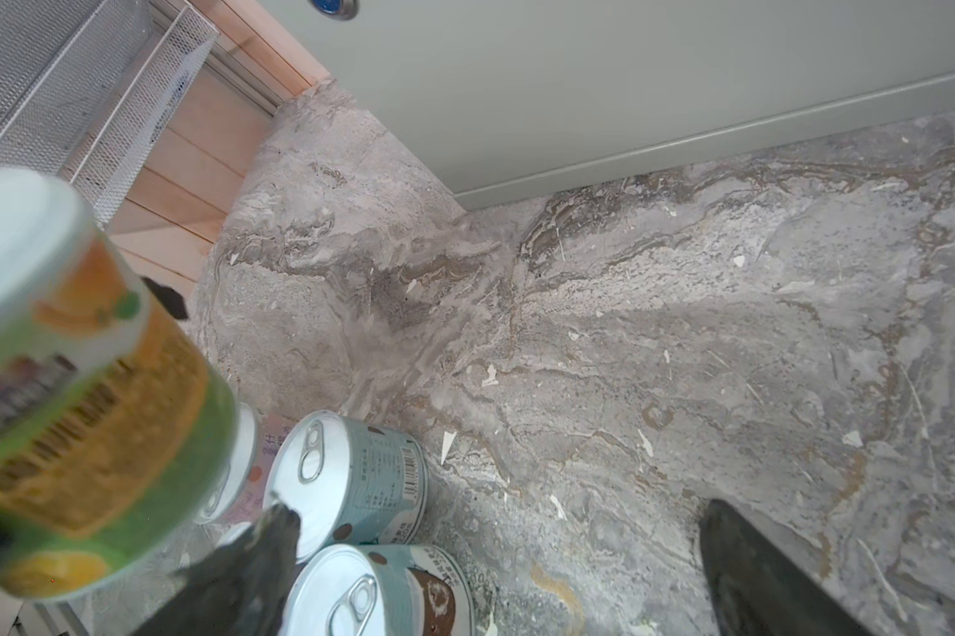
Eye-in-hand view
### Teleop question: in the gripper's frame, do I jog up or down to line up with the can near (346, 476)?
down

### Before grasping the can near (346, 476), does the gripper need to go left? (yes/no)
yes

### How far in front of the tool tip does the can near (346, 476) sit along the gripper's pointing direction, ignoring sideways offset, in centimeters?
10cm

